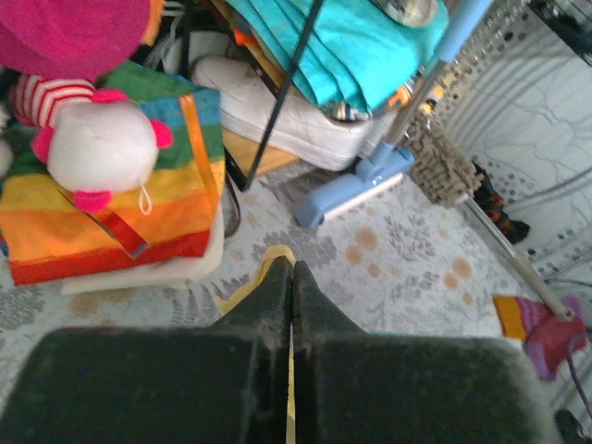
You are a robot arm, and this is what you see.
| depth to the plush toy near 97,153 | 0.39 metres |
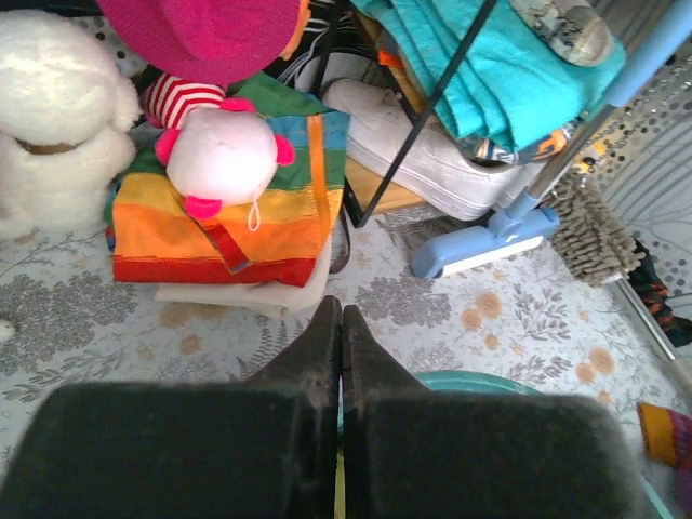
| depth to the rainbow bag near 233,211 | 0.49 metres |
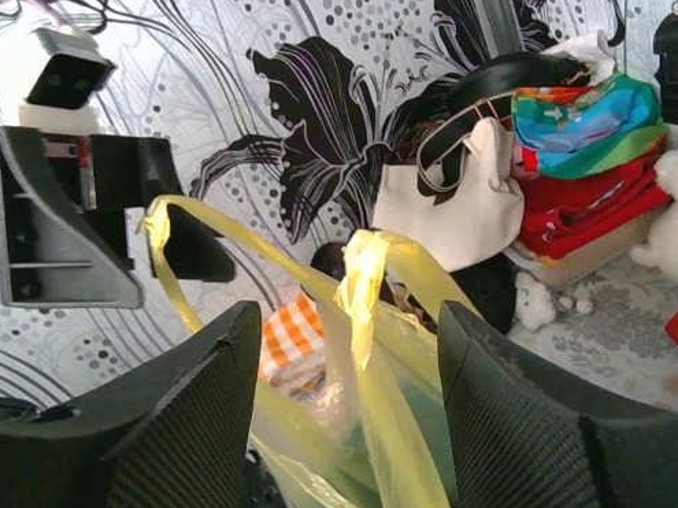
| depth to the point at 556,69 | 0.79 metres |
